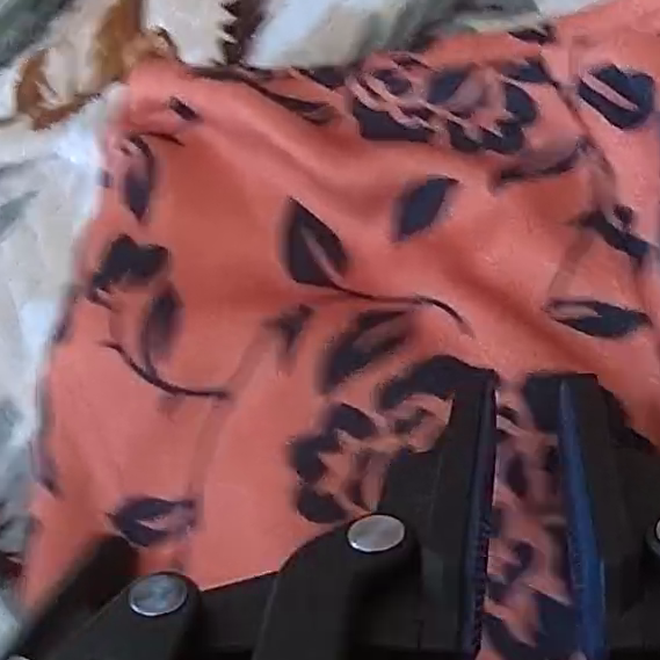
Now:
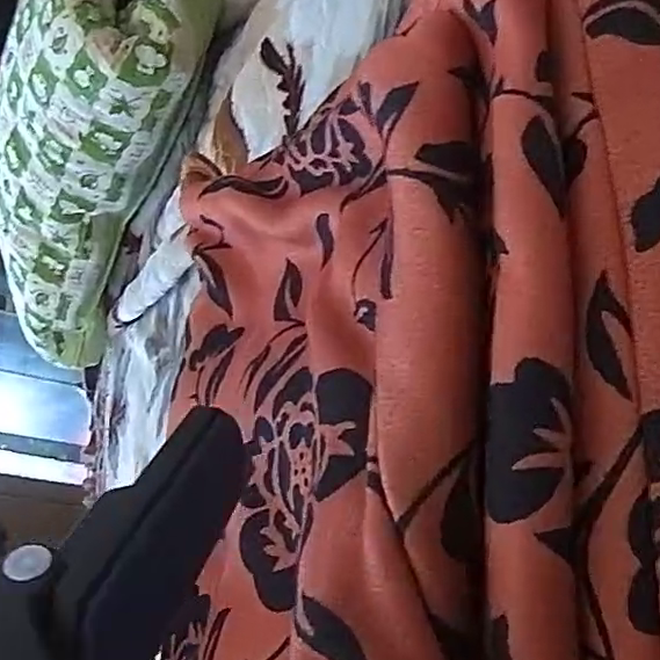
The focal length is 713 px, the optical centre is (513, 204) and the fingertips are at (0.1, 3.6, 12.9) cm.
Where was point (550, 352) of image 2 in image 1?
out of view
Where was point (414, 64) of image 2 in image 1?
out of view
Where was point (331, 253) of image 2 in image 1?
[452, 225]
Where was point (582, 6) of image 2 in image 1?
out of view
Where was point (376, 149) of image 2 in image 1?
[560, 136]
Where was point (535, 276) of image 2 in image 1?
out of view
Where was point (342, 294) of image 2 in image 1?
[525, 280]
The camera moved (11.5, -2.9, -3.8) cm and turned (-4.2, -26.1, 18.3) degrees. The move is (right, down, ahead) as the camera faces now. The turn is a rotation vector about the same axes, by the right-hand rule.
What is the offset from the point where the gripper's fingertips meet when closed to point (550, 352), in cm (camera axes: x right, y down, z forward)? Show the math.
Same point in image 1: out of view, so can't triangulate
Depth by eye ≈ 11.7 cm
Right of the camera = (x − centre x) × depth / focal length = (550 − 513) × 11.7 / 713 = 0.6 cm
Down from the camera = (y − centre y) × depth / focal length = (352 − 204) × 11.7 / 713 = 2.4 cm
Offset = (right, down, depth) − fingertips = (0.6, 2.4, 11.7) − (0.1, 3.6, 12.9) = (0.5, -1.2, -1.2) cm
Between the fingers? maybe
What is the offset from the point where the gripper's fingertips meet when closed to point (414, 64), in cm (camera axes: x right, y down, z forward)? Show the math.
Same point in image 1: out of view, so can't triangulate
Depth by eye ≈ 15.7 cm
Right of the camera = (x − centre x) × depth / focal length = (414 − 513) × 15.7 / 713 = -2.2 cm
Down from the camera = (y − centre y) × depth / focal length = (64 − 204) × 15.7 / 713 = -3.1 cm
Offset = (right, down, depth) − fingertips = (-2.2, -3.1, 15.7) − (0.1, 3.6, 12.9) = (-2.3, -6.7, 2.8) cm
Between the fingers? no
